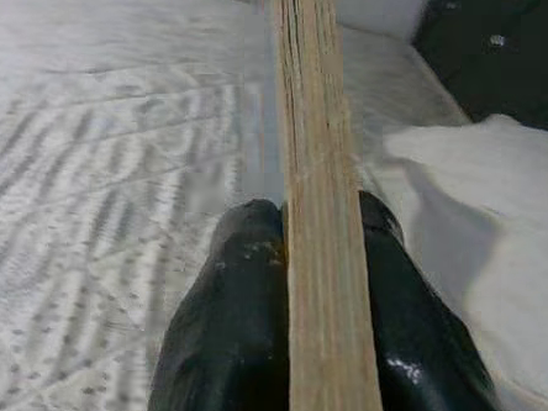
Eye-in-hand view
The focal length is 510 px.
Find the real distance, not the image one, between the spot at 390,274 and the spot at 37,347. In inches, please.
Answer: 16.8 in
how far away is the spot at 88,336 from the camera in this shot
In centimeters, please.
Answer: 44.1 cm
